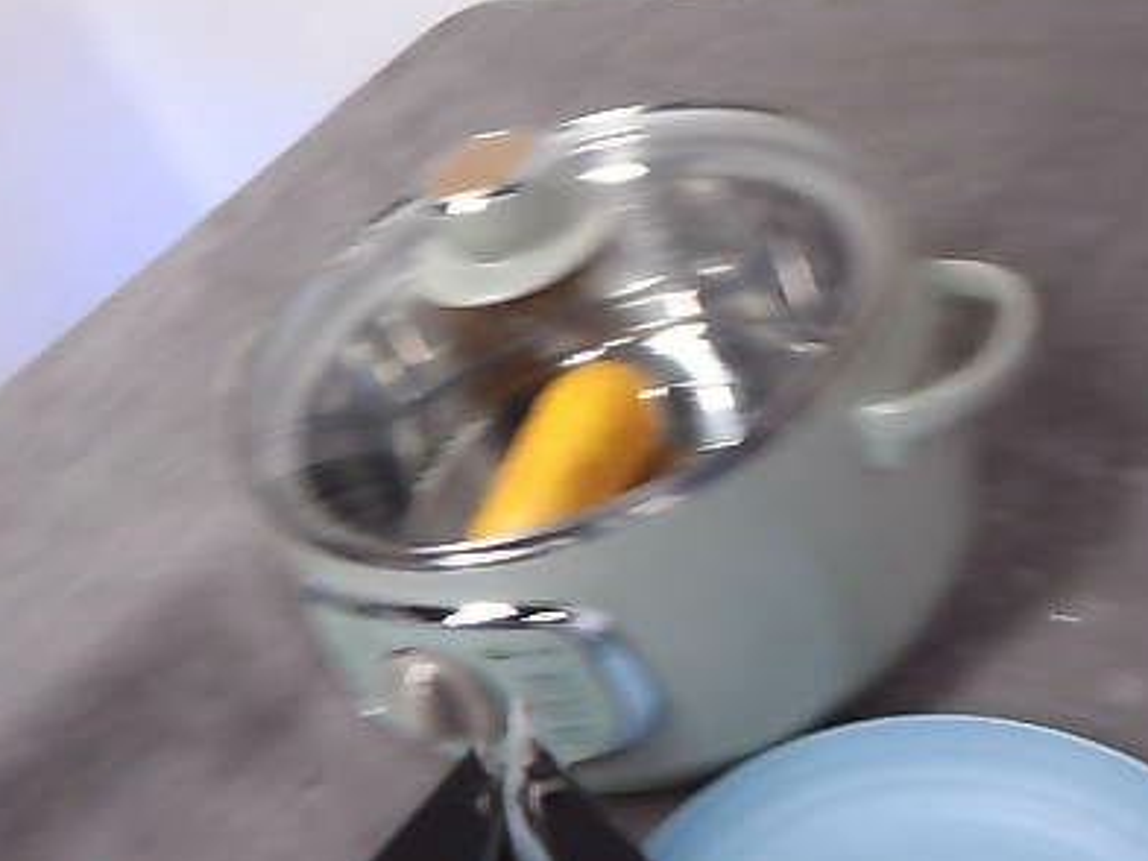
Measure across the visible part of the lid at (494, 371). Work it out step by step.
Physical size ≈ 22.4 cm
Endpoints: (279, 511), (837, 149)
Size in pixels = √((837 - 279)² + (511 - 149)²) = 665 px
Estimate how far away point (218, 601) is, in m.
0.64
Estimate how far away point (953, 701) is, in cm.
44.4
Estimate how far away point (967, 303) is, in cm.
41.7
